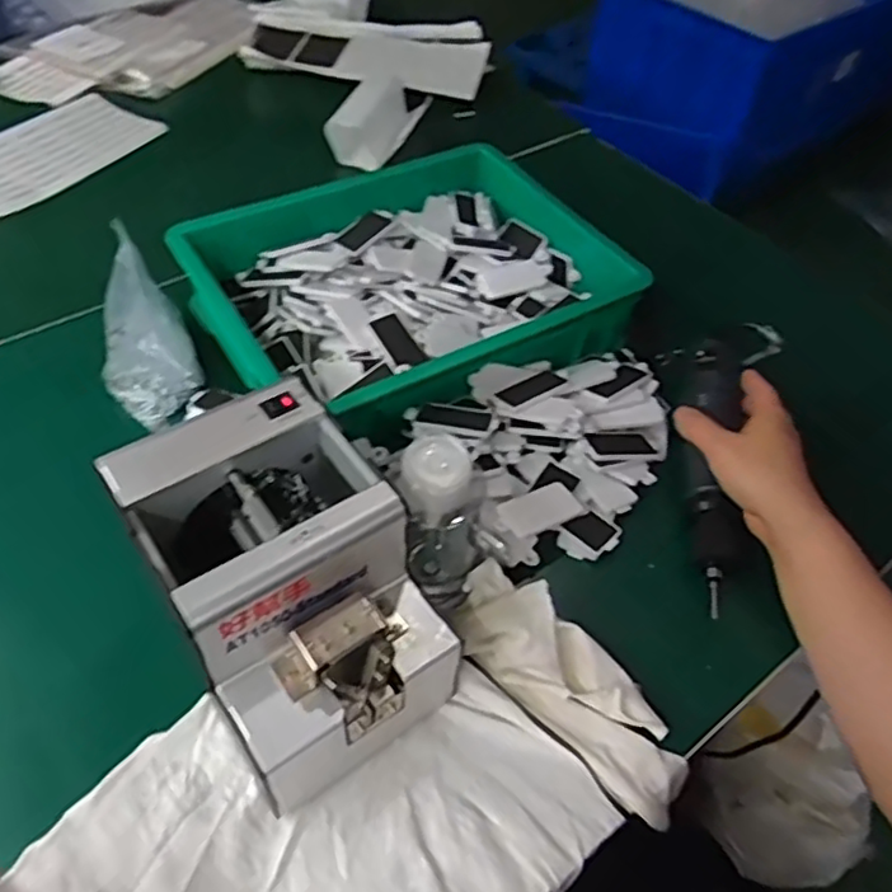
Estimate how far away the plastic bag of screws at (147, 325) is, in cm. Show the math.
Endpoints: (110, 223), (195, 392)
True size: about 15.5 cm
Size in the image = sqrt((195 - 110)^2 + (392 - 223)^2) = 189 px
Focal length: about 760 px
Distance = focal length * true size / size in the image = 760 * 15.5 / 189 = 62.3 cm
